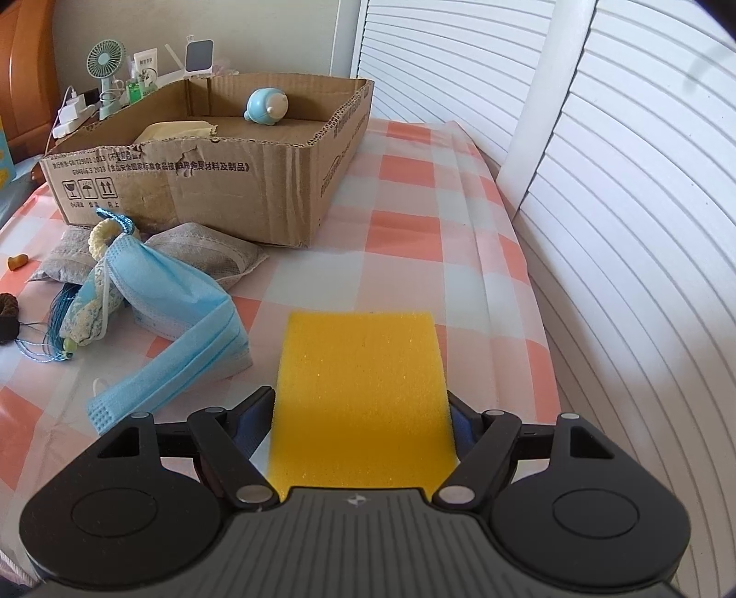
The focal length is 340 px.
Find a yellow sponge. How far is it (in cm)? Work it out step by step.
Position in the image: (361, 412)
Endpoints: (275, 405), (448, 405)
Span in the image = 448 − 275 = 173 px
Real span ≈ 6.5 cm
Depth = focal length × real span ÷ span in the image = 340 × 6.5 ÷ 173 = 12.8 cm
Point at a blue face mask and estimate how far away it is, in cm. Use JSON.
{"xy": [175, 300], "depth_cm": 14.2}
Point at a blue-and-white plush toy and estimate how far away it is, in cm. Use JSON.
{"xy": [267, 106], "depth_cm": 31.2}
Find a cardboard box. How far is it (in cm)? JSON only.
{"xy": [254, 181], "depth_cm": 18.0}
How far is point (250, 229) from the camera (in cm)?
20.7
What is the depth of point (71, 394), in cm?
13.9
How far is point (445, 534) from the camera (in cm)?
4.9
